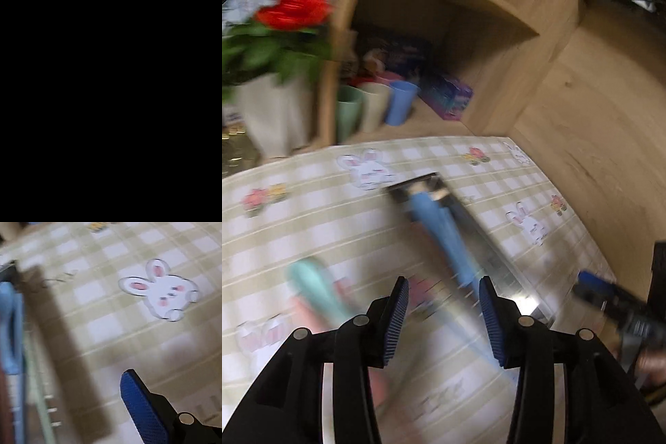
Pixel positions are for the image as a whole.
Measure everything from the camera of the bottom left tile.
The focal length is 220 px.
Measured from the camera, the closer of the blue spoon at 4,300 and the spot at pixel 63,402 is the spot at pixel 63,402.
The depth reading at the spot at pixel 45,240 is 378 millimeters.
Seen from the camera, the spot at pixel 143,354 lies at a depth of 225 millimeters.
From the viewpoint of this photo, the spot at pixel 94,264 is 311 millimeters away.
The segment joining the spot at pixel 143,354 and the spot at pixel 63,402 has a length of 94 millimeters.
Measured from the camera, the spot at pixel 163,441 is 76 millimeters away.
